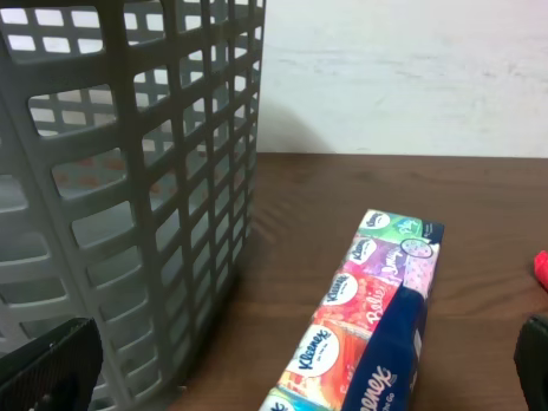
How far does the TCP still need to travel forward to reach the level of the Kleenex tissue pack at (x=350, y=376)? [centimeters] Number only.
8.4
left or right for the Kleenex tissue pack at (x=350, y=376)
right
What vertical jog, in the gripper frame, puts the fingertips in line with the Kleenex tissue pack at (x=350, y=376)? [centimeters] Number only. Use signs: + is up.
-10.1
